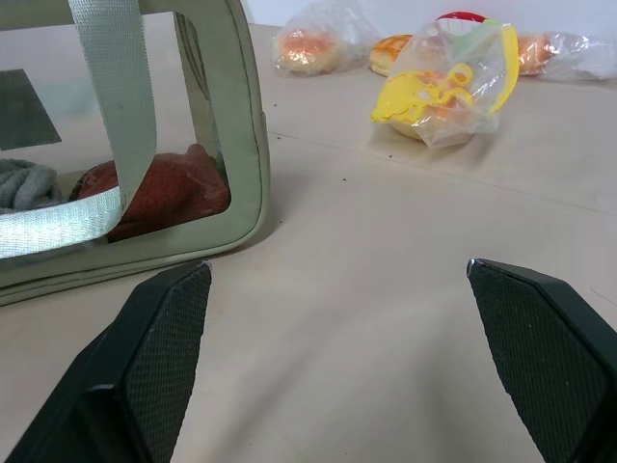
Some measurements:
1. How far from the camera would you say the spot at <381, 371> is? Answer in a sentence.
The spot at <381, 371> has a depth from the camera of 6.3 inches.
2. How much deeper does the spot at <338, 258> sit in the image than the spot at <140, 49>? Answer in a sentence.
Compared with the spot at <140, 49>, the spot at <338, 258> is farther from the lens by 2.4 inches.
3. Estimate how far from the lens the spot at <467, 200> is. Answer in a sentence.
The distance between the lens and the spot at <467, 200> is 10.2 inches.
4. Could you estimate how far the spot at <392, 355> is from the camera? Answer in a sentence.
The z-distance from the camera to the spot at <392, 355> is 6.5 inches.
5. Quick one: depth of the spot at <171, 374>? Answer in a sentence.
The range from the camera to the spot at <171, 374> is 2.8 inches.
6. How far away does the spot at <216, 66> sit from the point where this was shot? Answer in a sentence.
The spot at <216, 66> sits 6.8 inches from the camera.
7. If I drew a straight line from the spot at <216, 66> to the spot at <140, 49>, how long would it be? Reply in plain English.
Straight-line distance, the spot at <216, 66> to the spot at <140, 49>: 1.3 inches.
